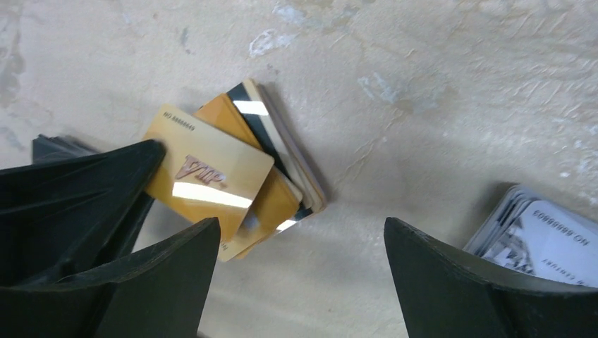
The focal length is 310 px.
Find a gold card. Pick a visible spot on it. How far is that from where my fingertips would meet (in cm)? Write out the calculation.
Where the fingertips would meet: pixel (300, 227), depth ≈ 14.8 cm
Gold card: pixel (212, 172), depth ≈ 17.8 cm
Forward = object depth − fingertip depth = 17.8 − 14.8 = 3.0 cm
Right of the fingertips ≈ -5.2 cm
Down from the fingertips ≈ -2.6 cm
Straight-line distance = √(forward² + right² + down²) = √(3.0² + (-5.2)² + (-2.6)²) = 6.5 cm
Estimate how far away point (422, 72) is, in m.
0.17
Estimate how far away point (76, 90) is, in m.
0.25
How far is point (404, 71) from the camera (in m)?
0.17
